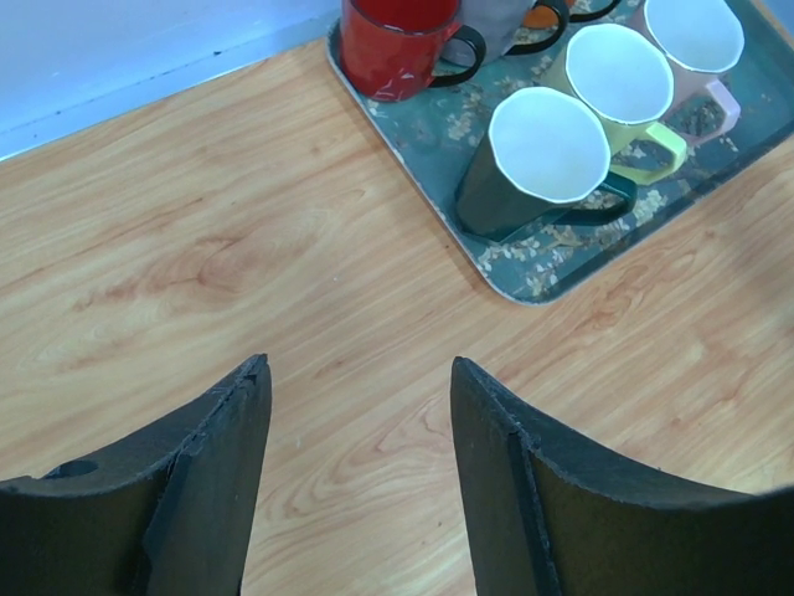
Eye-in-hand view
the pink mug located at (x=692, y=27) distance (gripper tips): 40.5 cm.
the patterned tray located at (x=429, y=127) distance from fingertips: 36.3 cm.
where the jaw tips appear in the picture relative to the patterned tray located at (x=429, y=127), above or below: Below.
